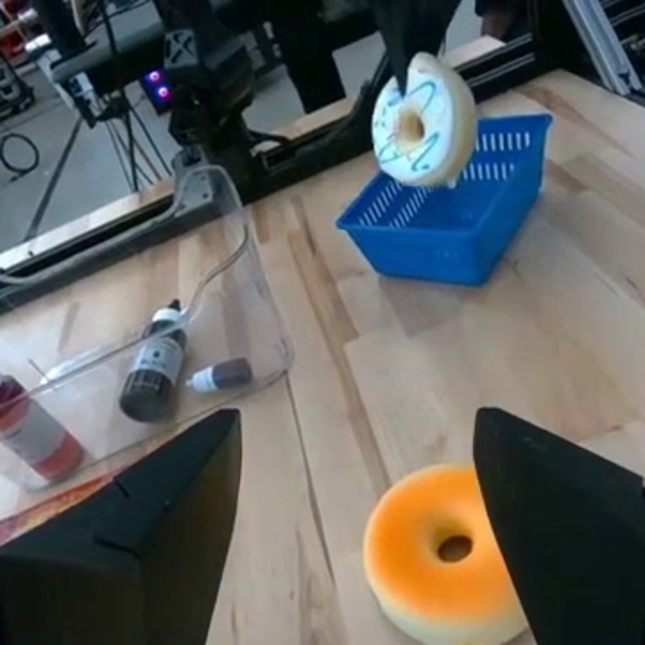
(1) If the photo were flipped horizontally, which side would the blue basket at <432, 233> be on, left or right?
Solution: Left
(2) The blue basket at <432, 233> would end up on which side, right or left, if the picture were turned through 360°?
Solution: Right
